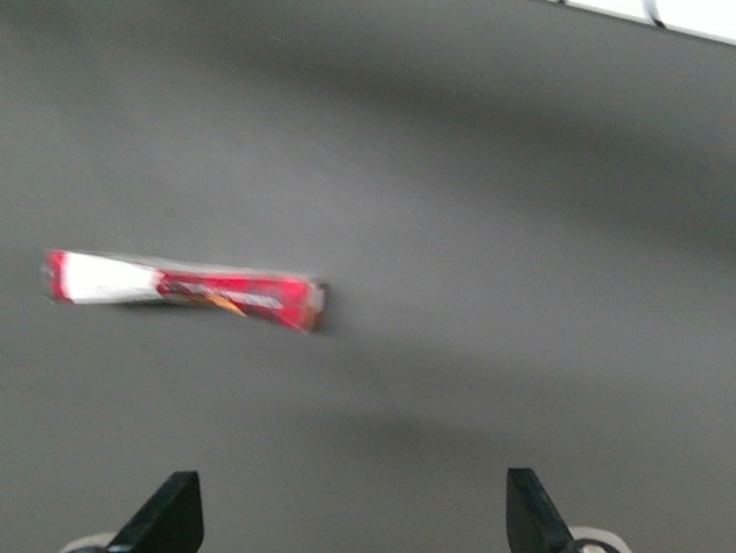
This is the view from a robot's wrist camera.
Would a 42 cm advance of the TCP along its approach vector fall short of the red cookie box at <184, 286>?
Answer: no
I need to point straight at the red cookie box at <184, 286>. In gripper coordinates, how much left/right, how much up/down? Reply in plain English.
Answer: It's 15.1 cm left and 2.5 cm up.
